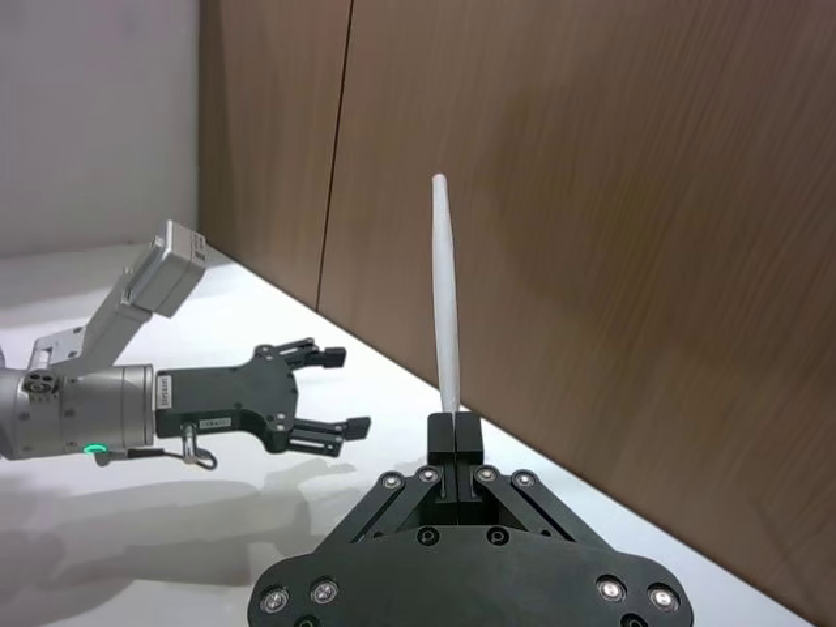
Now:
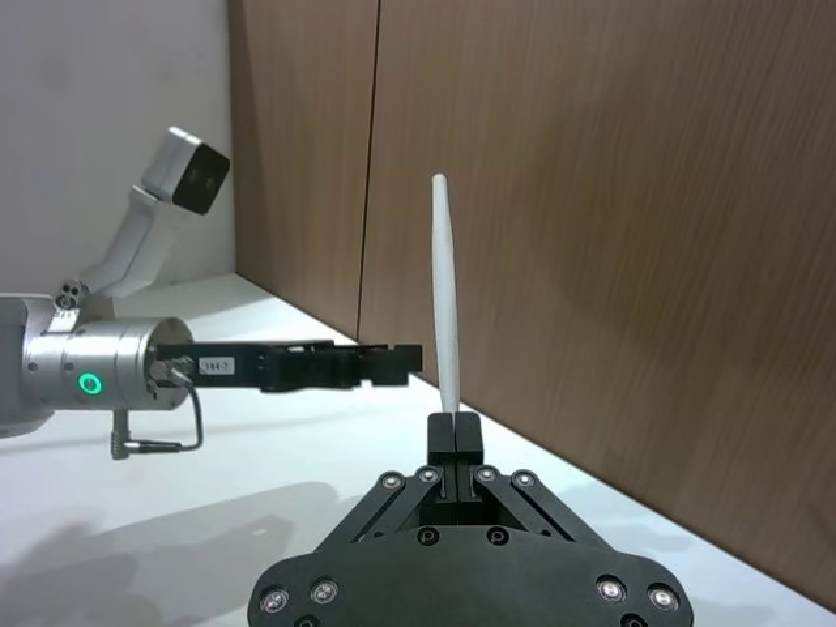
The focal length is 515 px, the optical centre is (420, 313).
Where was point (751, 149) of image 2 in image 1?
[701, 142]
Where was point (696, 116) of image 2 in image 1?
[654, 106]
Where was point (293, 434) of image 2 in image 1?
hidden
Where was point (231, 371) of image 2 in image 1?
moved
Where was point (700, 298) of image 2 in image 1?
[646, 283]
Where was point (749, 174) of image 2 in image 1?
[697, 165]
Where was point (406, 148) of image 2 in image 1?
[375, 119]
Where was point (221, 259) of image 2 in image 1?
[182, 221]
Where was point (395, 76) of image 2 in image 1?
[368, 45]
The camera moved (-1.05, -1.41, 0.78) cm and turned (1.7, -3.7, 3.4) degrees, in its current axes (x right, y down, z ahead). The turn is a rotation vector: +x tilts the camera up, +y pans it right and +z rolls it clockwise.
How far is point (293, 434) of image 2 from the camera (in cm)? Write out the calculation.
Match in image 1: hidden, so can't triangulate
Depth ≈ 58.5 cm
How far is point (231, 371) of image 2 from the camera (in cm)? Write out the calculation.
Match in image 1: it moved, so can't triangulate
Depth ≈ 30.8 cm
